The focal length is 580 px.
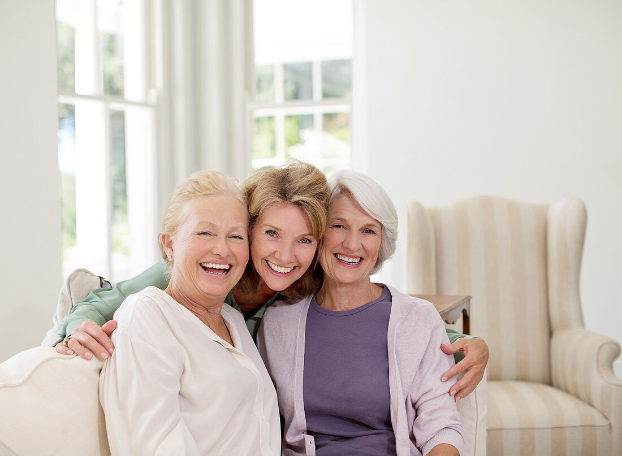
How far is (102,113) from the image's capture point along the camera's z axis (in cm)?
354

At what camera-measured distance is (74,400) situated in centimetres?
125

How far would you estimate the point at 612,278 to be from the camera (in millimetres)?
3652

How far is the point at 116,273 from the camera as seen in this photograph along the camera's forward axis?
3.76 meters

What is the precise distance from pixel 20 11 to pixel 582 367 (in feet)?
9.72

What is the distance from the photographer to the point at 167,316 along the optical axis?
135 cm

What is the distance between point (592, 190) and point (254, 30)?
2635mm

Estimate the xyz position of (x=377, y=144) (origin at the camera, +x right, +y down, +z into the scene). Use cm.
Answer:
(46, -58, 399)

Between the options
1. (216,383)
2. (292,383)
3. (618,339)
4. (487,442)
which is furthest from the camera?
(618,339)

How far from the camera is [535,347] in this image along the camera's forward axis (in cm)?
289

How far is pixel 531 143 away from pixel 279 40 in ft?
6.42

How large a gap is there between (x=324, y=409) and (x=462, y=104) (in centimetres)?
273

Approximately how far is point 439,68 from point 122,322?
10.2 ft

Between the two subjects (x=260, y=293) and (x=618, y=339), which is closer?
(x=260, y=293)

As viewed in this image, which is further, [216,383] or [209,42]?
[209,42]

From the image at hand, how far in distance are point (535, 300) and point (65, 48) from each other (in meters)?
2.92

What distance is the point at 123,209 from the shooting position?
3855 mm

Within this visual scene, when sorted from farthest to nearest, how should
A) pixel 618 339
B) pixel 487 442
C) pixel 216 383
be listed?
pixel 618 339, pixel 487 442, pixel 216 383

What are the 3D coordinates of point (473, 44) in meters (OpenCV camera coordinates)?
(1.06, -1.20, 3.79)

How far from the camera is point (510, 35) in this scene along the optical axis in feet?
12.3

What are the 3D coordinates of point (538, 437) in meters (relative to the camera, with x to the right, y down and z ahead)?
(0.92, 0.84, 2.32)

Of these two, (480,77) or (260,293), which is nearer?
(260,293)

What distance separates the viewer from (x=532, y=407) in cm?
239
